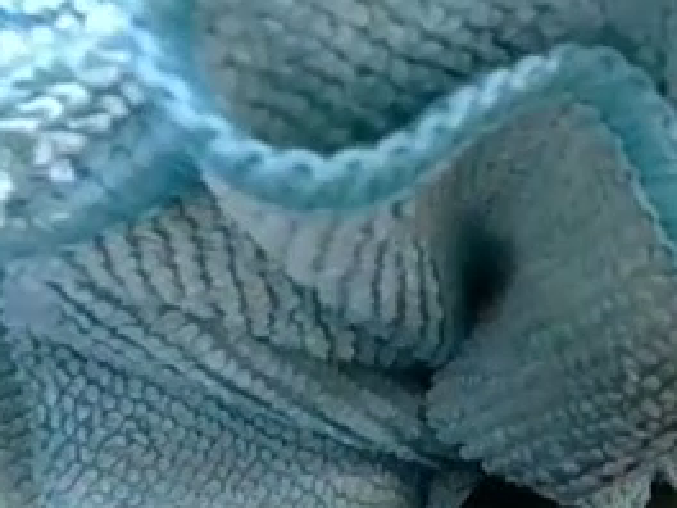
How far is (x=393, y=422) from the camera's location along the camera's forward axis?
0.286 ft

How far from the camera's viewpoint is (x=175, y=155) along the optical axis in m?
0.073

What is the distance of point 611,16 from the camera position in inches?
2.59

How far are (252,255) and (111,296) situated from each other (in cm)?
1.5

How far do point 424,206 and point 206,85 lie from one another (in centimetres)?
1.9

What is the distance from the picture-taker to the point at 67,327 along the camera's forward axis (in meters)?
0.090

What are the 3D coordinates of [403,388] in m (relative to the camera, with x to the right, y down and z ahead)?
(0.007, 0.014, 0.088)

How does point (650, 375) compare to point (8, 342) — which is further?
point (8, 342)

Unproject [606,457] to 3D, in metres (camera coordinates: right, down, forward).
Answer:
(0.026, 0.020, 0.076)

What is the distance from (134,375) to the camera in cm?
9.1

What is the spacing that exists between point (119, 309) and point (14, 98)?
0.022m

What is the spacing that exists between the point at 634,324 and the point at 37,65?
0.053 metres

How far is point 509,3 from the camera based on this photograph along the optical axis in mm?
67

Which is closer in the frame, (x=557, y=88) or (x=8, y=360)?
(x=557, y=88)

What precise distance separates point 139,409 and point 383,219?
38 millimetres

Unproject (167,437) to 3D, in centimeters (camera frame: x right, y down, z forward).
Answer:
(-1.8, 2.0, 9.2)

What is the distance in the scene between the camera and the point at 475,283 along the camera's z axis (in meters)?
0.082

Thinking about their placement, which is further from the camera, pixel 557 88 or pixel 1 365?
pixel 1 365

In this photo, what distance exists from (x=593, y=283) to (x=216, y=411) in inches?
1.67

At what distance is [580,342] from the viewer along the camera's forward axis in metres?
0.073

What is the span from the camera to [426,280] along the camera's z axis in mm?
78
